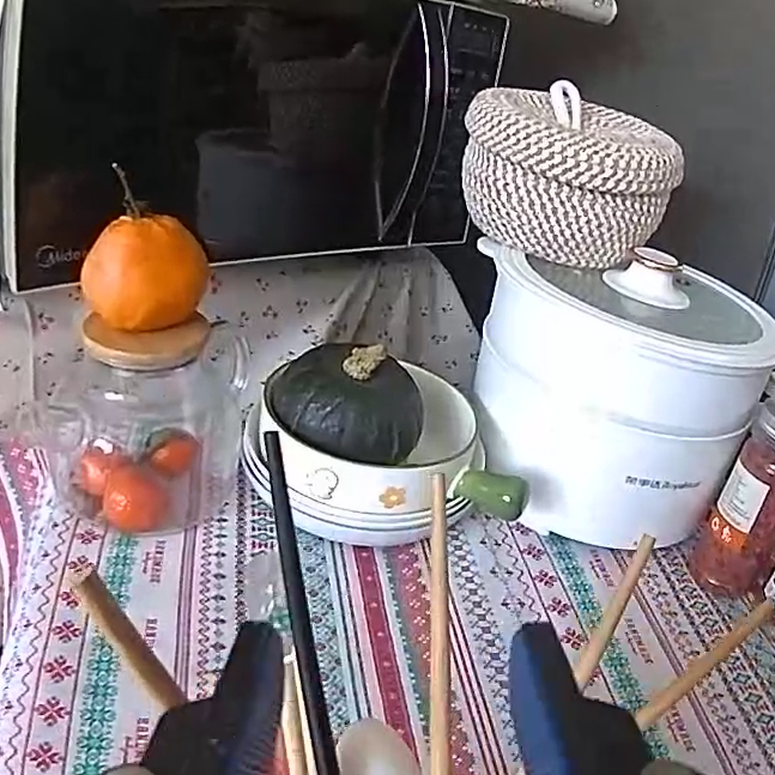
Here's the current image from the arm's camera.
<question>How wide does the dark squash seen at [343, 399] measure (cm)? Reply in plain English.</question>
<answer>Roughly 10.1 centimetres.</answer>
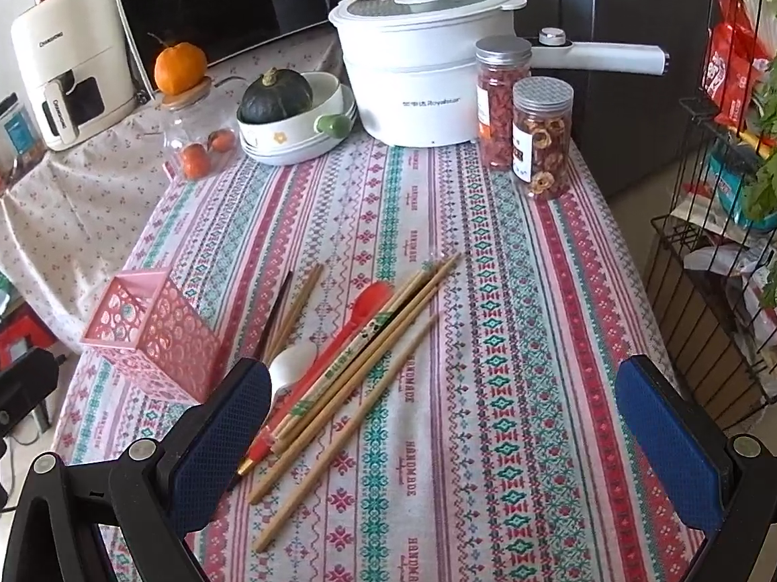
<question>How wide does the jar seen at [541, 98] measure (cm)? Reply in plain English.</question>
<answer>Roughly 5.5 centimetres.</answer>
